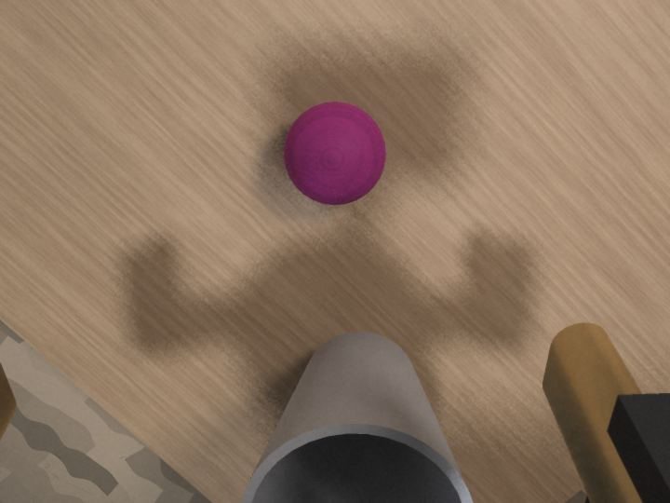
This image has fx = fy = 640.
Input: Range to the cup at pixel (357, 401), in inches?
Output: Around 7.4 in.
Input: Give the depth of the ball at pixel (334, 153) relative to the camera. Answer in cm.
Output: I'd estimate 21.2 cm.
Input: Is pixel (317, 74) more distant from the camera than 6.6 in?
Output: Yes.
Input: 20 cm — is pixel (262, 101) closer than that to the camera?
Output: No.
